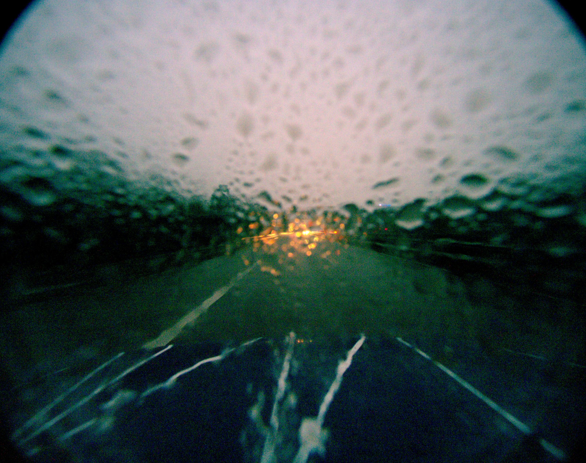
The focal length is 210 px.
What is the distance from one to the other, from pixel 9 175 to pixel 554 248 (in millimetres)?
46869

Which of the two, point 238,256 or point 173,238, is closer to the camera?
point 238,256

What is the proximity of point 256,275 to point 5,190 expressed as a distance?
120 feet

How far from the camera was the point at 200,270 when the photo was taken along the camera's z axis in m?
10.1

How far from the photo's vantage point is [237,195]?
7595 centimetres

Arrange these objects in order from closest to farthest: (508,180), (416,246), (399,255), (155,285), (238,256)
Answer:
1. (155,285)
2. (416,246)
3. (399,255)
4. (238,256)
5. (508,180)

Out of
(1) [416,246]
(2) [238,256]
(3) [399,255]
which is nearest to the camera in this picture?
(1) [416,246]

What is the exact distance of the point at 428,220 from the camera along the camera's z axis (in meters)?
57.0

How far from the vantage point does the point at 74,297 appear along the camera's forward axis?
6720mm

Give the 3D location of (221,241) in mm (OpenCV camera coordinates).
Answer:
(-13223, 1429, 37251)

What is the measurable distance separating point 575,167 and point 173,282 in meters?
55.6

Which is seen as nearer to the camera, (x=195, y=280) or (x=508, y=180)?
(x=195, y=280)

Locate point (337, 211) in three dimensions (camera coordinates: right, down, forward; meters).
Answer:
(11.06, -5.58, 52.17)

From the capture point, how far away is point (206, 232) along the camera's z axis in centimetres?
3233

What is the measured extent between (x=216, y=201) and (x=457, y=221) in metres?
72.6

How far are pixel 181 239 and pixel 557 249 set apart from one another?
35.9 metres

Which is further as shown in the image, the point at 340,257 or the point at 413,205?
the point at 413,205

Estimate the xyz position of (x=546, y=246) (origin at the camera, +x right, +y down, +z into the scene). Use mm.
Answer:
(6475, 334, 5285)

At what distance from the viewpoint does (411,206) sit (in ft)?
177

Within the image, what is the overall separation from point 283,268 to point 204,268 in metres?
4.44

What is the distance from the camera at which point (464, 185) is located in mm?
47433

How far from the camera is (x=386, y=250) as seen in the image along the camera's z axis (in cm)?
1431

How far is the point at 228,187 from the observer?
77.7 m
